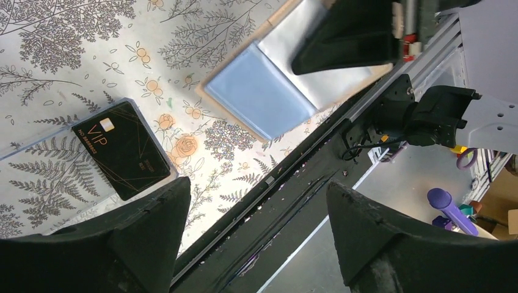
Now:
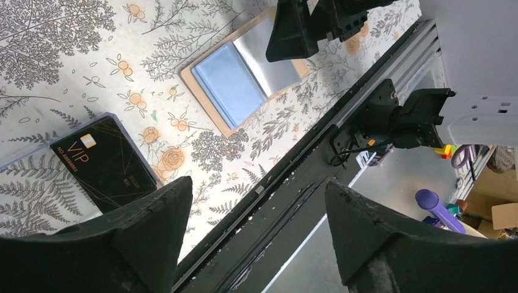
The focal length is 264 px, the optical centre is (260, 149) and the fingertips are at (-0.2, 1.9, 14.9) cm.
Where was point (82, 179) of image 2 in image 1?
[101, 161]
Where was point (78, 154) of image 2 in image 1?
[97, 137]
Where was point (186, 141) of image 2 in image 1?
[200, 129]
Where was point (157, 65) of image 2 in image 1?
[174, 53]
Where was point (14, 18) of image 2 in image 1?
[41, 4]
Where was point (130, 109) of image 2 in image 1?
[147, 96]
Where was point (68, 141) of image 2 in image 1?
[88, 125]
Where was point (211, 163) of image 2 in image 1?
[223, 152]
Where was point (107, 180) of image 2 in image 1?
[123, 163]
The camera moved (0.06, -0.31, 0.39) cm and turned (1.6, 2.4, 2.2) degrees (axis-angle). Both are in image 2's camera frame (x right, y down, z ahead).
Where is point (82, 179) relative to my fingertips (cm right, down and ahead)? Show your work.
Match in image 1: (101, 161)
Lens distortion: small
Without the rotation = (101, 161) rotated by (-1.6, -2.4, -2.2) degrees = (86, 175)
Shift in x = 86 - 82 = 4 px, too small to triangulate
Estimated depth ≈ 23.7 cm
Right of the camera ≈ -16.2 cm
Down from the camera ≈ 2.7 cm
Offset = (right, down, depth) - fingertips = (-16.2, 2.7, 23.7) - (-0.2, 1.9, 14.9) = (-16.0, 0.8, 8.8) cm
Would closing now pinch that exact spot? no
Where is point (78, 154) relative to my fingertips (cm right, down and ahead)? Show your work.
Match in image 1: (97, 137)
Lens distortion: small
Without the rotation = (97, 137) rotated by (-1.6, -2.4, -2.2) degrees = (81, 151)
Shift in x = 81 - 78 = 3 px, too small to triangulate
Estimated depth ≈ 23.3 cm
Right of the camera ≈ -16.3 cm
Down from the camera ≈ 0.5 cm
Offset = (right, down, depth) - fingertips = (-16.3, 0.5, 23.3) - (-0.2, 1.9, 14.9) = (-16.1, -1.4, 8.4) cm
Would closing now pinch that exact spot? no
